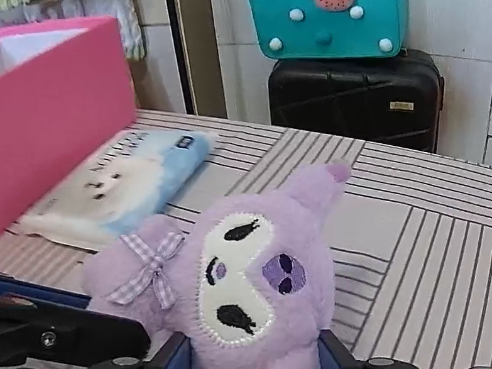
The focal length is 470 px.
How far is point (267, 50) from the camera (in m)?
0.933
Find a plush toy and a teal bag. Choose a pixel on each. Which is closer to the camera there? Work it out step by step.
Plush toy: pixel (249, 285), depth ~ 14.5 cm
Teal bag: pixel (322, 2), depth ~ 80.0 cm
Comparison: 14.5 < 80.0
Closer to the camera: plush toy
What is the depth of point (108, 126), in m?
0.417
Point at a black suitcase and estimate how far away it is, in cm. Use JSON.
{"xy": [388, 98], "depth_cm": 85.5}
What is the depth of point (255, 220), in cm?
15.9
